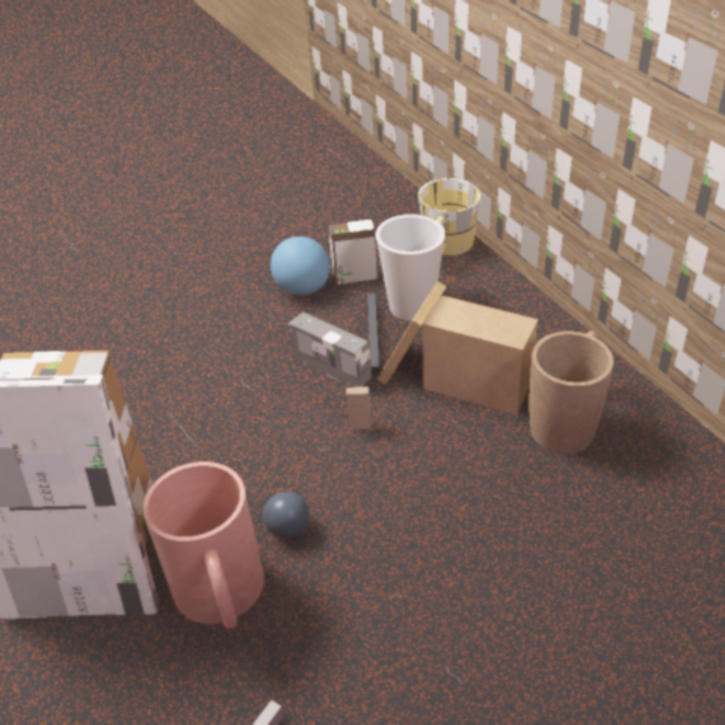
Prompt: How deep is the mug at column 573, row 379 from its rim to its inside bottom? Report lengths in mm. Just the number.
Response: 94

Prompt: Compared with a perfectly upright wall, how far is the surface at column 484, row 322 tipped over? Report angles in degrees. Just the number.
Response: 90

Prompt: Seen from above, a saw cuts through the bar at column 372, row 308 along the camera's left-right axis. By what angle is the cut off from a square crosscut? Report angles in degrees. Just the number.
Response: 2

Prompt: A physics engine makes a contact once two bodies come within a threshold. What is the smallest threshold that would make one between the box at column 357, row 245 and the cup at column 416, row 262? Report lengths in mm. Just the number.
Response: 33

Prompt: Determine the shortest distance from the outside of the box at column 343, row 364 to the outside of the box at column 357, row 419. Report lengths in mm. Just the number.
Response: 47

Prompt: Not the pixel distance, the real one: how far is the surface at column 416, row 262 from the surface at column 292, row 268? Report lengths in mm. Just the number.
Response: 148

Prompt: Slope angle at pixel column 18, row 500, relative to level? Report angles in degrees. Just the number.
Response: 80

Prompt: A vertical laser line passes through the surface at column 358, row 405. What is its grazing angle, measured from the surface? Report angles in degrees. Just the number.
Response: 0

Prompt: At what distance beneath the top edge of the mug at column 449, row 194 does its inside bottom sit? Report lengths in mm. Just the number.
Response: 62

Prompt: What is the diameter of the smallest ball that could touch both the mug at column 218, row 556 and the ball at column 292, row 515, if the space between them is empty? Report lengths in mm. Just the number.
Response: 20

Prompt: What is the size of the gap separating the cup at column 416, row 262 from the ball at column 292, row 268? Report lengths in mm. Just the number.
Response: 68

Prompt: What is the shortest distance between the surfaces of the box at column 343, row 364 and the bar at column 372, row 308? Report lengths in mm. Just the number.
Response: 5

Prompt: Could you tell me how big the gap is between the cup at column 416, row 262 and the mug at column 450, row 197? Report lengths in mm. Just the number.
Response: 38

